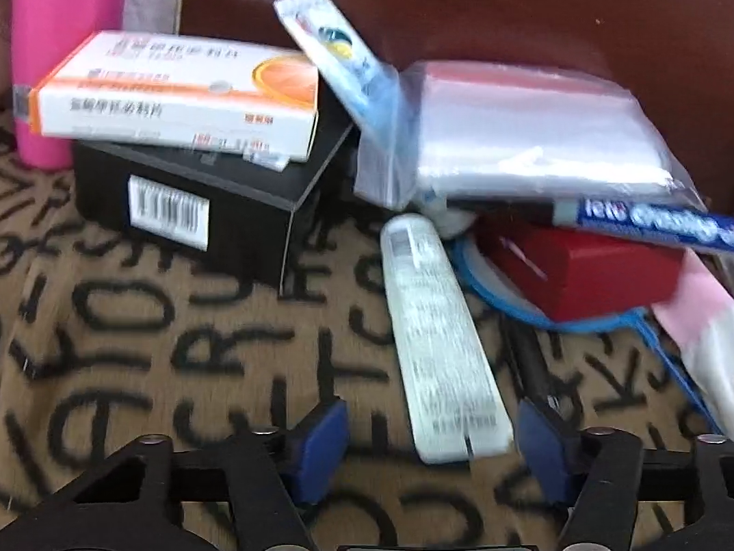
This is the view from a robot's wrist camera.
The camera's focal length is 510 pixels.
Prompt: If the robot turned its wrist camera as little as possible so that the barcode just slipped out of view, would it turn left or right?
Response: right

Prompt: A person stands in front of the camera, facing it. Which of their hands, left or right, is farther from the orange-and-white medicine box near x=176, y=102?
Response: left

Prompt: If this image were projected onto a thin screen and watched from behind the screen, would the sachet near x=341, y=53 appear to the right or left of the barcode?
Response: left

